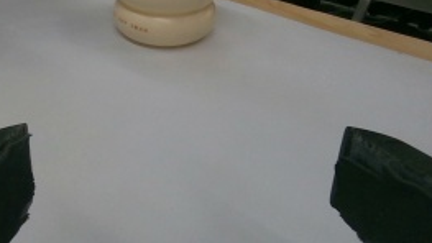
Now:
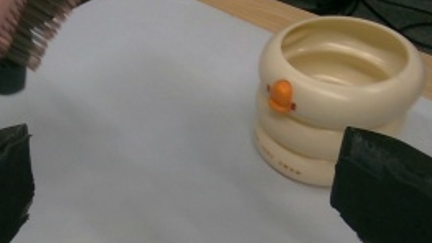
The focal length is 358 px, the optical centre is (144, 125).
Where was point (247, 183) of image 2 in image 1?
[108, 50]
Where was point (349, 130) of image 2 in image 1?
on the gripper
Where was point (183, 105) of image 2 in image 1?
[58, 11]
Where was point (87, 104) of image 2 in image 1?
out of view
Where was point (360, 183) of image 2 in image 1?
on the gripper
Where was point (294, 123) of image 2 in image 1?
out of view
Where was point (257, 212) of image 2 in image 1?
[115, 65]
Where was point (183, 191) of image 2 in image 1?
[52, 57]
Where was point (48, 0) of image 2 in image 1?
out of view
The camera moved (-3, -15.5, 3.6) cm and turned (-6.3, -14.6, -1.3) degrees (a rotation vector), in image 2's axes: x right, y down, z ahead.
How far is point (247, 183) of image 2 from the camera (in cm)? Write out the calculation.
Match in image 1: (108, 50)
Lens distortion: small
Without the rotation = (108, 50) rotated by (6.3, 14.6, 1.3) degrees = (202, 7)
Shift in y = 7 − 183 = -176 px
Pixels from centre = 7 − 125 = -118 px
Depth = (focal length × move down − pixels from centre × move ahead) / shift = (358 × (-15.5) − (-118) × 3.6) / (-176) = (-5549 − (-424.8)) / (-176) = -5124.2 / (-176) = 29.1 cm
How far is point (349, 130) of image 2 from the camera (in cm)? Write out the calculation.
Match in image 1: it moves with the camera, so can't triangulate
Estimated depth ≈ 8.6 cm
